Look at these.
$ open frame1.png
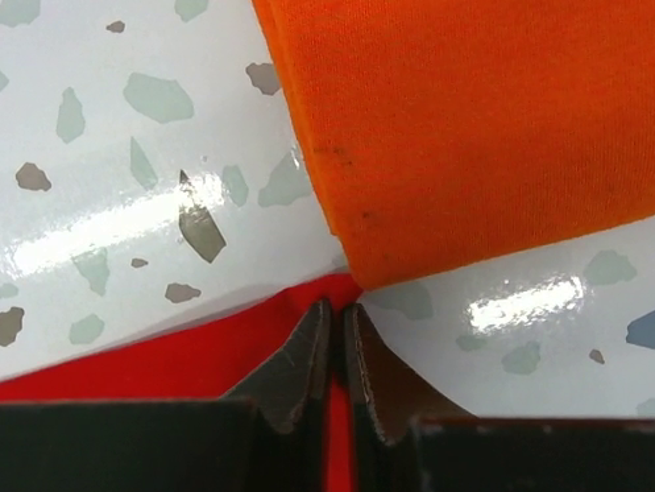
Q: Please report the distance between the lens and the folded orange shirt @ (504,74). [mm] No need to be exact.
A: 107mm
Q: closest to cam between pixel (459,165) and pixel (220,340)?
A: Pixel (459,165)
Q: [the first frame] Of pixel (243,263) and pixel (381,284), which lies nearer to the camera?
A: Pixel (381,284)
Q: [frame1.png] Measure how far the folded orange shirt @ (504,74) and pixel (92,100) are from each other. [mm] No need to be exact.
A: 112mm
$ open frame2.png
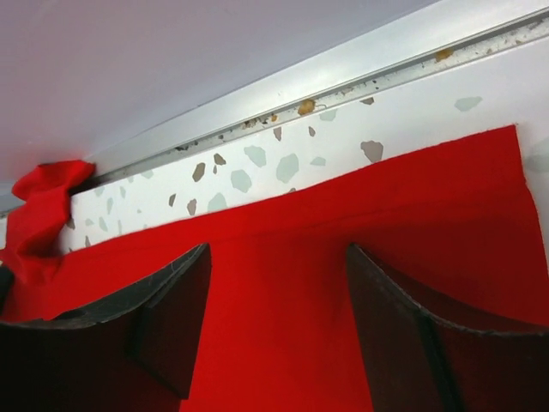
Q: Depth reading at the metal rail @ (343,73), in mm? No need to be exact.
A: 150mm
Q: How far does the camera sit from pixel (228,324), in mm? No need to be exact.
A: 197mm
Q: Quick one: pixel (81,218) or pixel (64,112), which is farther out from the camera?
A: Pixel (81,218)
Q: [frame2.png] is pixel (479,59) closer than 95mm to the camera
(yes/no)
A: No
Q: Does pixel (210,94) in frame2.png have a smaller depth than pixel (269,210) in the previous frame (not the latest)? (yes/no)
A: No
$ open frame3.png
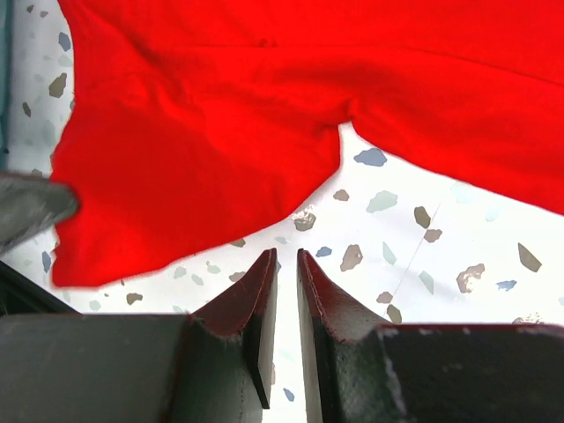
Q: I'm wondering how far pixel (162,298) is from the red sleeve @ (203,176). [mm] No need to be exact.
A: 122mm
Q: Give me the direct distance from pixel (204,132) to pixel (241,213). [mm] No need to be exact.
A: 62mm
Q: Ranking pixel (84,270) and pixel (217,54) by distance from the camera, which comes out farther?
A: Pixel (217,54)
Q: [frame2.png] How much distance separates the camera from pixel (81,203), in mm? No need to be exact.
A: 295mm
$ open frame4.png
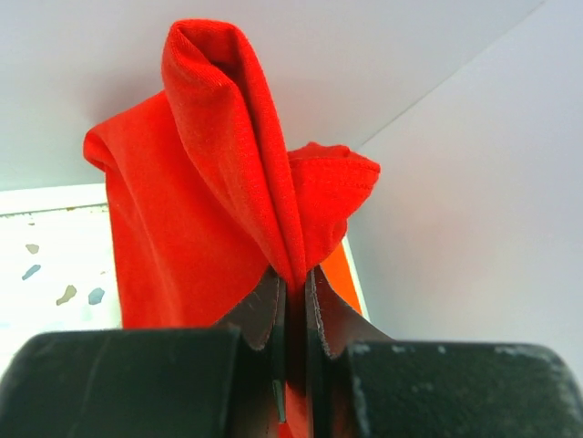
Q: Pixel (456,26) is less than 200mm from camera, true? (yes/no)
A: No
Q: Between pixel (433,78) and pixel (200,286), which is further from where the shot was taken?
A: Pixel (433,78)
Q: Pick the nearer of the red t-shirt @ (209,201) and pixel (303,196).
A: Pixel (303,196)
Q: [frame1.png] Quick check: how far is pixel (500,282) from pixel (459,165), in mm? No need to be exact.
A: 47mm
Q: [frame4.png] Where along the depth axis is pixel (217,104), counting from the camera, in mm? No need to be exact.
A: 136mm
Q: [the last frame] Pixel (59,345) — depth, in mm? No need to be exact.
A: 33mm
